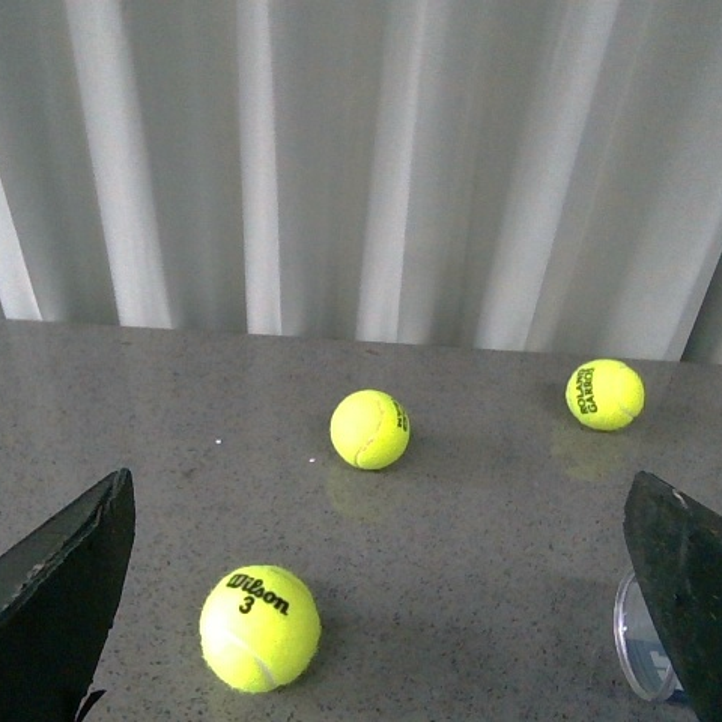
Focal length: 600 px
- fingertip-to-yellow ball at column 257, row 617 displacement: Left: 4.2 centimeters / down: 21.1 centimeters / forward: 13.8 centimeters
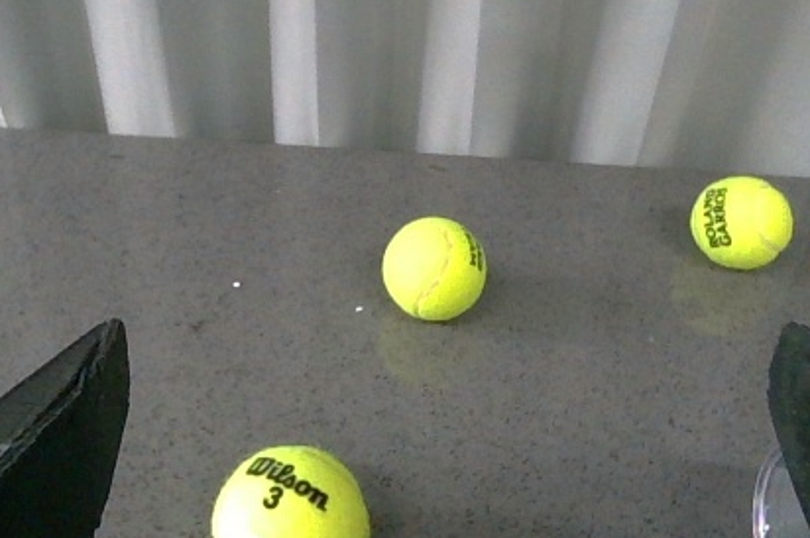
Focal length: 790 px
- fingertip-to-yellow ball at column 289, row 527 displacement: Left: 4.2 centimeters / down: 21.4 centimeters / forward: 13.3 centimeters
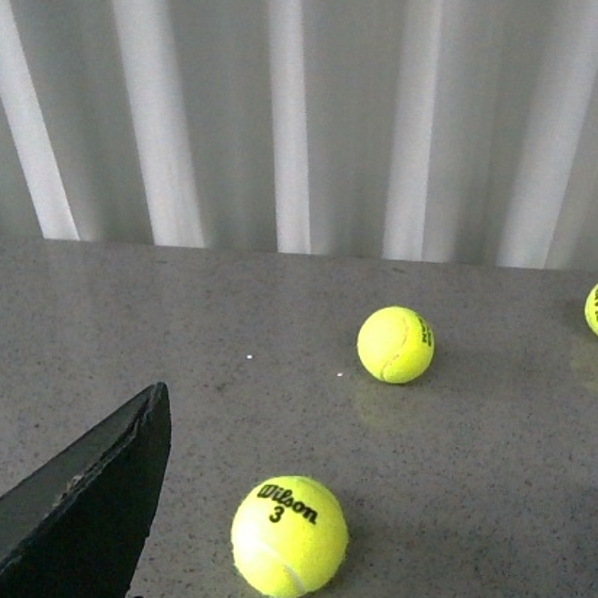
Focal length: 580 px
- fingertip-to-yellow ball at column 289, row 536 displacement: Left: 4.2 centimeters / down: 21.4 centimeters / forward: 13.3 centimeters
